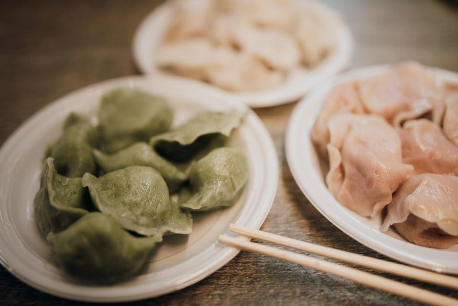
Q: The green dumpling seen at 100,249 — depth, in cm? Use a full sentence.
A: The camera is separated from the green dumpling seen at 100,249 by 23.3 cm.
